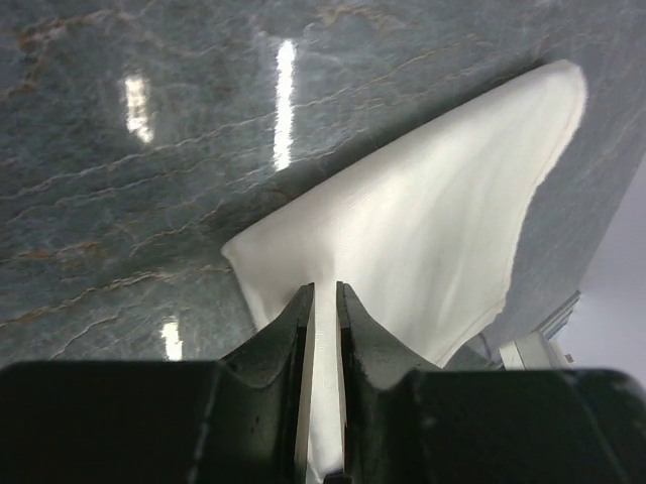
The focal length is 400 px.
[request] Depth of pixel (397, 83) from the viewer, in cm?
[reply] 17.1 cm
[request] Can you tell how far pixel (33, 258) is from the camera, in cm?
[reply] 10.8 cm
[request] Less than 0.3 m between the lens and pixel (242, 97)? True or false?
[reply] true
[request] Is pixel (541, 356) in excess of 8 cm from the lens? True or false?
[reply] true
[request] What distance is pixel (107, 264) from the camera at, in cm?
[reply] 12.2 cm
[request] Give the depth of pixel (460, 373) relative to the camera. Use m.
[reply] 0.034 m
